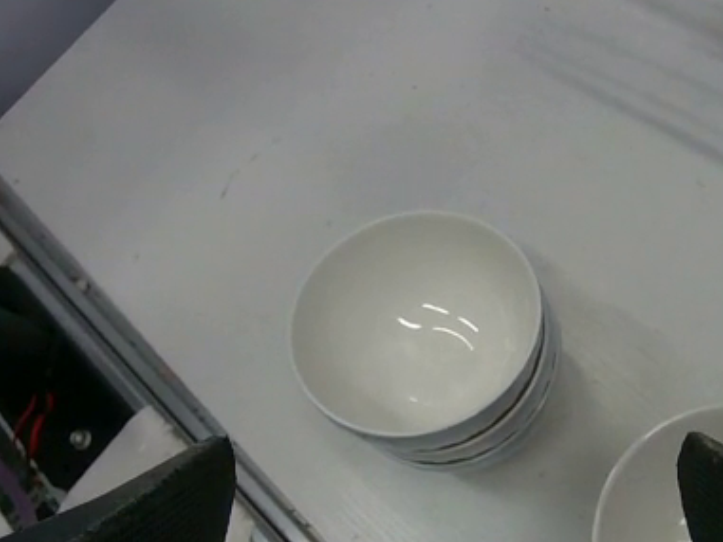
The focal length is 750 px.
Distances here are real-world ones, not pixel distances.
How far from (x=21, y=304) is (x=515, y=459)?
40.2 cm

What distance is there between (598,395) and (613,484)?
129mm

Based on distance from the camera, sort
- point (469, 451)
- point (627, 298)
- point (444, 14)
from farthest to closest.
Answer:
point (444, 14) > point (627, 298) > point (469, 451)

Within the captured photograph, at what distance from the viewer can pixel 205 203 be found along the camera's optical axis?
22.96 inches

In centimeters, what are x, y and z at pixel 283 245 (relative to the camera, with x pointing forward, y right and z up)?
(53.6, -5.3, 1.7)

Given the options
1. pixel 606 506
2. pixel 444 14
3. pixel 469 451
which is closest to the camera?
pixel 606 506

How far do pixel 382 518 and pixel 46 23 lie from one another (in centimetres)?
58.1

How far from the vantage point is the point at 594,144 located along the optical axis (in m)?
0.47

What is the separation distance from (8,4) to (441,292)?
55.5 cm

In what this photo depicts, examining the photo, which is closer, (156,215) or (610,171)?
(610,171)

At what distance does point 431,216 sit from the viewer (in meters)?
0.37

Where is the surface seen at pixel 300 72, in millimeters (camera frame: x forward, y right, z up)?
(605, -45, 152)

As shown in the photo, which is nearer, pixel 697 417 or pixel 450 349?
pixel 697 417

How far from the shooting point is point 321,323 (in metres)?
0.36

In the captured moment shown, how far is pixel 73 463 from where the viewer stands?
516mm

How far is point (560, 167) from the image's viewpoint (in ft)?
1.56

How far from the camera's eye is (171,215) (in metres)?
0.59

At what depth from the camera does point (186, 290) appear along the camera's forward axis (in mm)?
553

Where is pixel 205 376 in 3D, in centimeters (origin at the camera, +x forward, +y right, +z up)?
(51.3, -10.3, -7.1)

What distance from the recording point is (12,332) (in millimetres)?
527

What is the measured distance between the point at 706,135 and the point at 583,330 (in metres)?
0.15

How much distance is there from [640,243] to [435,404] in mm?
169

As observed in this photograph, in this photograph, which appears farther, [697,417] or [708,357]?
[708,357]
